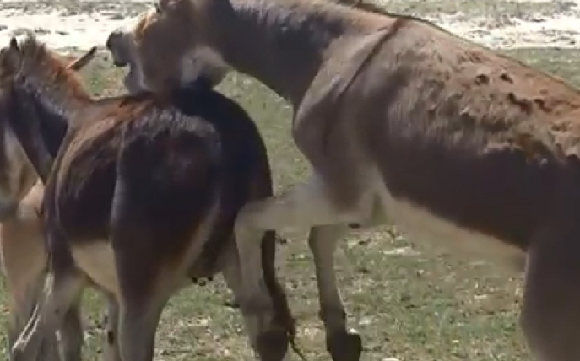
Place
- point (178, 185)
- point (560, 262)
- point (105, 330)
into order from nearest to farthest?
point (560, 262)
point (178, 185)
point (105, 330)

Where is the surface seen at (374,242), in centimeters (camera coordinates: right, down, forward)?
(62, 46, 2435)

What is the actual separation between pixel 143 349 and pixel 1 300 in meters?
6.76

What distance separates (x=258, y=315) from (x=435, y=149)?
240 cm

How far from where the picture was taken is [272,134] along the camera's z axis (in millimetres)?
31001

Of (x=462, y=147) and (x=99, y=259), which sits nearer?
(x=462, y=147)

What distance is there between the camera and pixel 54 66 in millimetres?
17414

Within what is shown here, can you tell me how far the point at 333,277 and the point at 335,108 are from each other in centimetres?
188

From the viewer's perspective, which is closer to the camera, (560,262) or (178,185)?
(560,262)

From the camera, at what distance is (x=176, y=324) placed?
20.6 meters

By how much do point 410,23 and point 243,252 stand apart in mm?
1315

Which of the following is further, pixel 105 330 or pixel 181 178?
pixel 105 330

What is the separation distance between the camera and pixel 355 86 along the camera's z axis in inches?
547

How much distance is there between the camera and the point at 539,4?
5307cm

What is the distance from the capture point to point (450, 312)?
821 inches

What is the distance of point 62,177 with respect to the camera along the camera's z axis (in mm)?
15757

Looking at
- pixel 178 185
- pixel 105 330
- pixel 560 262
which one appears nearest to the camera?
pixel 560 262

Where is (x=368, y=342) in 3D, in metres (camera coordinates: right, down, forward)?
(0.47, 0.97, 19.74)

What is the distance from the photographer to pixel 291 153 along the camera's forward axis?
29.4 metres

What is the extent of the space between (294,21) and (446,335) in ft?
16.3

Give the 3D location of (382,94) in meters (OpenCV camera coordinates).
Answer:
(0.38, -0.36, 13.61)

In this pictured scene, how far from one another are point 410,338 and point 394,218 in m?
6.30

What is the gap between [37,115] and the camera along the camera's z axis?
1729 cm
